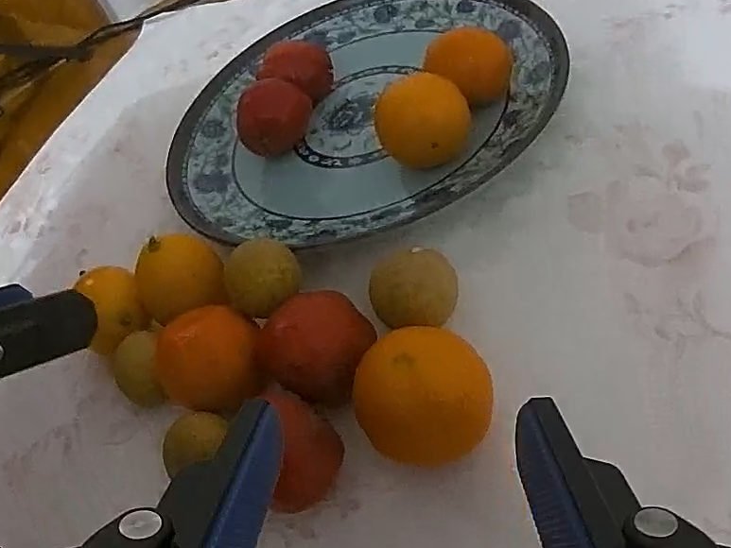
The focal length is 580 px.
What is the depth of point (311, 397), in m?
0.153
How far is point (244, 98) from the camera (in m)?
0.228
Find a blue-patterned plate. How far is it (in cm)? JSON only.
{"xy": [335, 188], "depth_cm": 21.8}
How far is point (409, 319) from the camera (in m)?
0.160
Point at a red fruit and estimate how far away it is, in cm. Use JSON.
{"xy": [271, 107], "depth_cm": 22.3}
